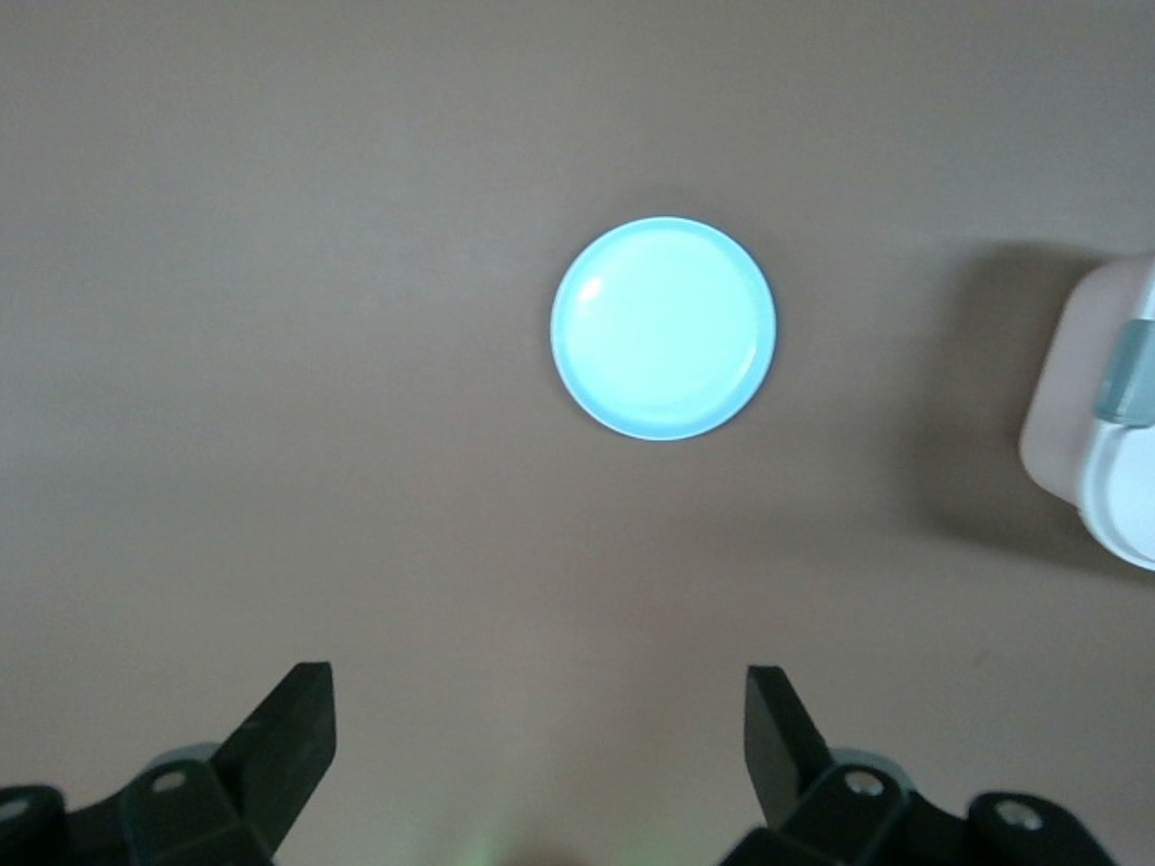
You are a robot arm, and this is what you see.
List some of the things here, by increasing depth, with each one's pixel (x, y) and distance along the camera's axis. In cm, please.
1. light blue round lid: [1118, 507]; 44.9 cm
2. white plastic container: [1089, 435]; 46.2 cm
3. light blue round lid: [663, 329]; 59.7 cm

